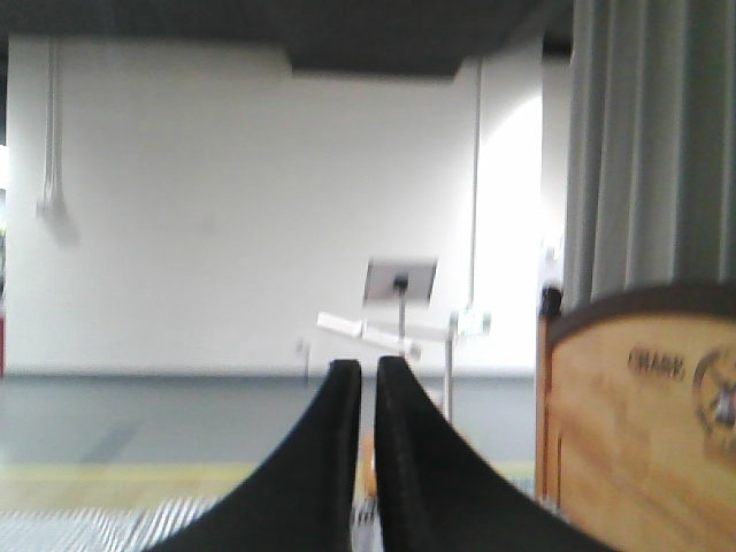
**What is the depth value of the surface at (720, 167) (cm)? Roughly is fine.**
roughly 104 cm

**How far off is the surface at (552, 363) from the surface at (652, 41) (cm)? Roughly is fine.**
roughly 81 cm

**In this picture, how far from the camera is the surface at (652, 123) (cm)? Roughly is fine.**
roughly 121 cm

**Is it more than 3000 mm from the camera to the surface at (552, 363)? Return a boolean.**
false

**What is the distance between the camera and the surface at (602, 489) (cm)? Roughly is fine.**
roughly 127 cm

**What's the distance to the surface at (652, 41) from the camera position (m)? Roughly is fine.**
roughly 1.22 m

